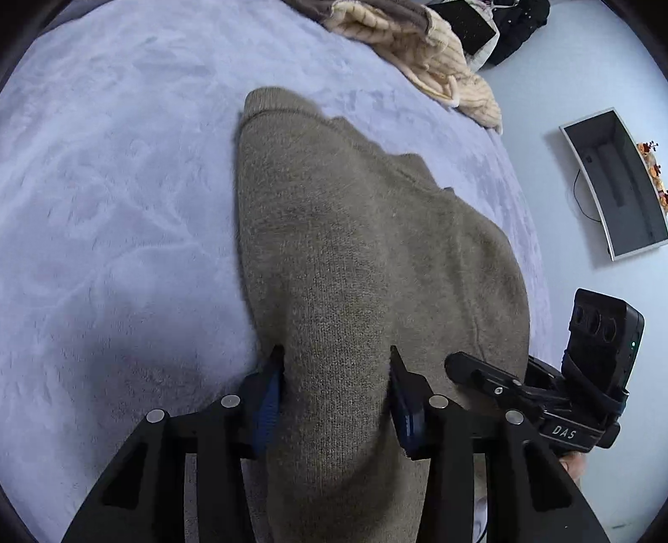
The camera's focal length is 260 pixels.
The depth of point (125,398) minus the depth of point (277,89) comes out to -0.060 m.
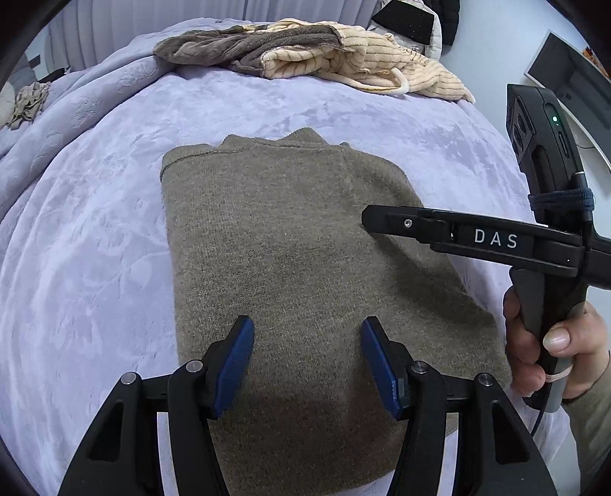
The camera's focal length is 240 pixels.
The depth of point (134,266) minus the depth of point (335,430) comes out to 0.045 m.
